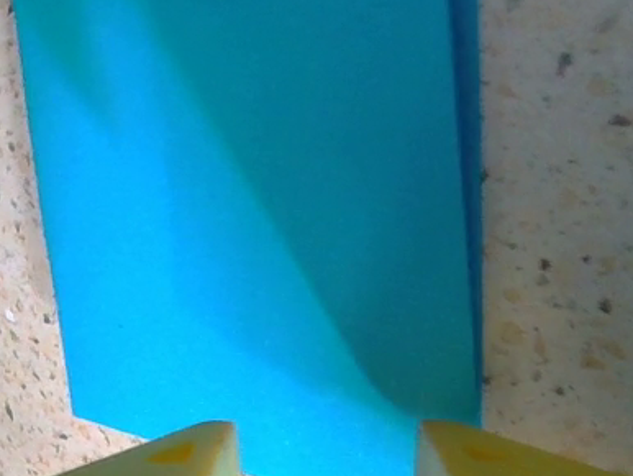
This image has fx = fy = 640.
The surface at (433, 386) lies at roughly 9.5cm from the camera.
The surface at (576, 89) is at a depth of 7.3cm.
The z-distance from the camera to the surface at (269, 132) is 9.9cm.
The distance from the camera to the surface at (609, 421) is 8.2cm.
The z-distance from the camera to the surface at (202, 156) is 11.0cm.
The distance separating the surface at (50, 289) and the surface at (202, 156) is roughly 7.1cm.
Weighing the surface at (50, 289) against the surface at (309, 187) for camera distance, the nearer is the surface at (309, 187).
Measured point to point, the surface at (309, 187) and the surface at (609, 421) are 5.2cm apart.
